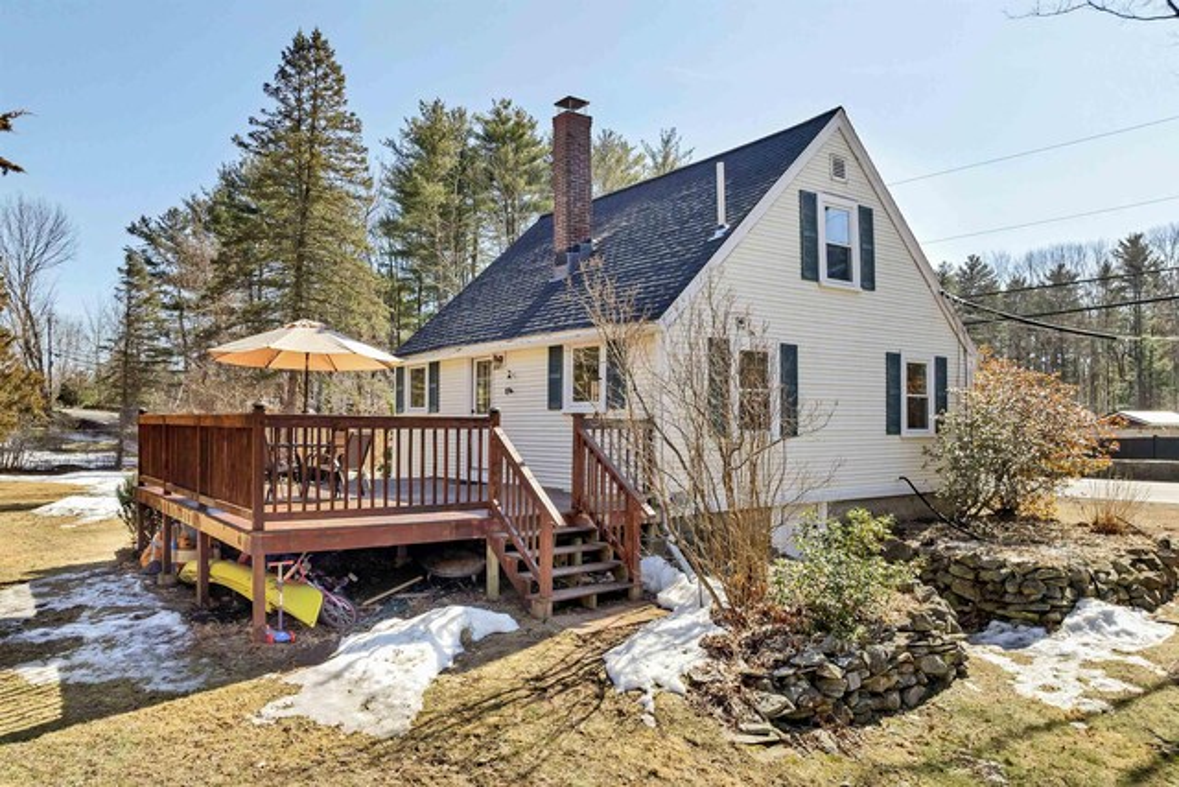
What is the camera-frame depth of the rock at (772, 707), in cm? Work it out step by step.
Opposite edges: (754, 703), (795, 710)
Physical size parallel to the image plane ≈ 28.1 cm
Size in the image = sqrt((795 - 754)^2 + (710 - 703)^2) = 42 px
Focal length ≈ 700 px
Distance = focal length * physical size / size in the image = 700 * 28.1 / 42 = 468.3 cm
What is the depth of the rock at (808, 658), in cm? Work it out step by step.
Opposite edges: (791, 659), (827, 659)
Physical size parallel to the image plane ≈ 25.6 cm
Size in the image = 827 - 791 = 36 px
Distance = focal length * physical size / size in the image = 700 * 25.6 / 36 = 497.8 cm
